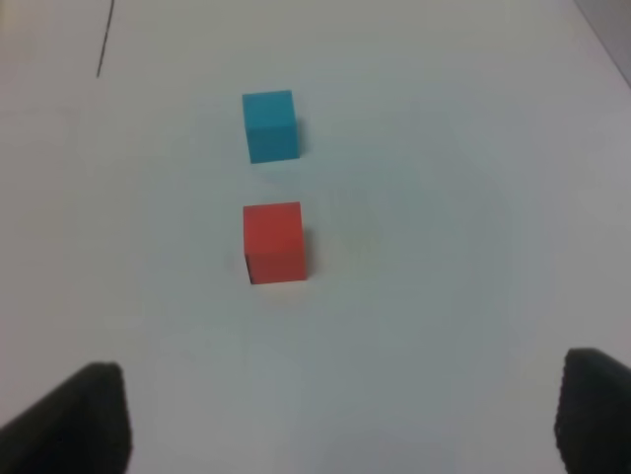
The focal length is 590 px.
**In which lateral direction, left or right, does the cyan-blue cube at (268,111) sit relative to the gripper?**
left

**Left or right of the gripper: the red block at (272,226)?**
left

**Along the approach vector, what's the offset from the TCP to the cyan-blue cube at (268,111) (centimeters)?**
37.2

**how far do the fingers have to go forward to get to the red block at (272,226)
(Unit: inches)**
10.6

